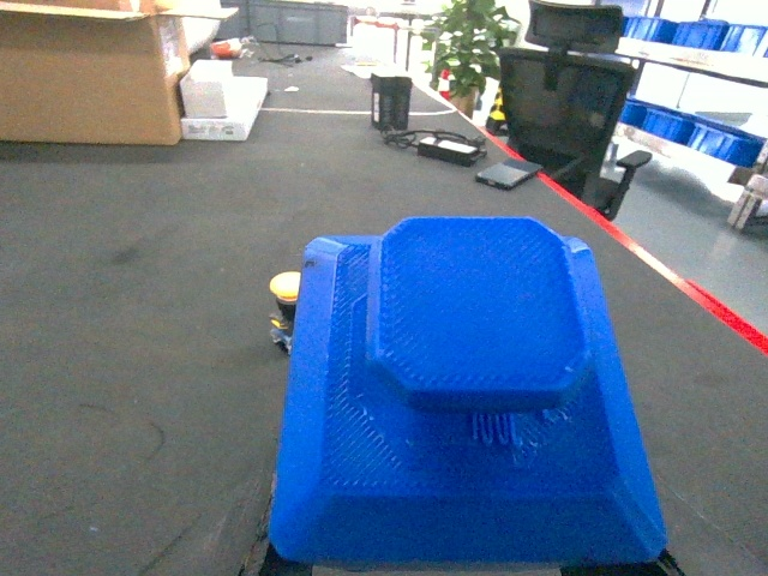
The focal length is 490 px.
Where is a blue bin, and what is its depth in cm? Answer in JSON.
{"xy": [460, 425], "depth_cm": 6.6}
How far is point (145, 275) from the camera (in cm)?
61.5
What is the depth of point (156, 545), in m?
0.328
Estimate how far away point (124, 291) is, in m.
0.583
